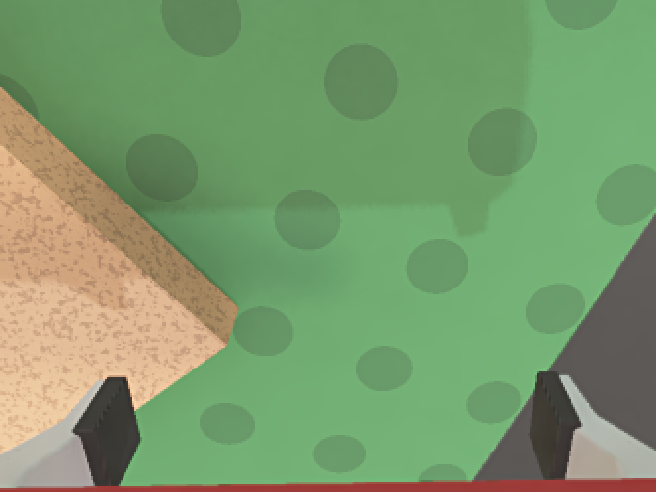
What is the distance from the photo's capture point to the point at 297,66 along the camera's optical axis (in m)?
0.182

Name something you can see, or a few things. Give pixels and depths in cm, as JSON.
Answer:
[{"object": "box", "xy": [10, 255], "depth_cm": 18.6}]

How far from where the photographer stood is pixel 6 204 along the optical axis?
17.9 centimetres

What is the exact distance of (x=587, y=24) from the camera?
17.2 centimetres

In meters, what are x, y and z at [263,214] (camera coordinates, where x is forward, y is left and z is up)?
(0.203, 0.021, 0.010)

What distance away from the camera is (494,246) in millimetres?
205

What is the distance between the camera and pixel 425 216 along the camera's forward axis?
20.1 centimetres

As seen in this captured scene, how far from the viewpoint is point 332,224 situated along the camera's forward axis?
0.669 feet

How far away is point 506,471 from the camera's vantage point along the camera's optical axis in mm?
1077

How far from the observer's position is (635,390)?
98.3 centimetres
